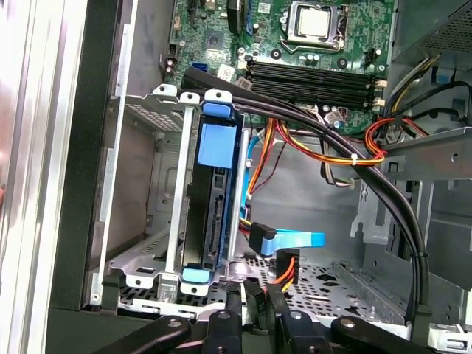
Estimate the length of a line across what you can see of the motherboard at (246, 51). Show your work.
Real size ≈ 24.5 cm
Edge pixels: (170, 42), (386, 69)
Size in the image = sqrt((386 - 170)^2 + (69 - 42)^2) = 218 px
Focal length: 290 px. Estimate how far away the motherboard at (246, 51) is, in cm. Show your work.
Distance = focal length * real size / size in the image = 290 * 24.5 / 218 = 32.6 cm
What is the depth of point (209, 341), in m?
0.090
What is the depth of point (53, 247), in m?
0.345
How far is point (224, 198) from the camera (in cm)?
19.1
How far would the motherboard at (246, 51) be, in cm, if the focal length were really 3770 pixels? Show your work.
Distance = focal length * real size / size in the image = 3770 * 24.5 / 218 = 423.7 cm
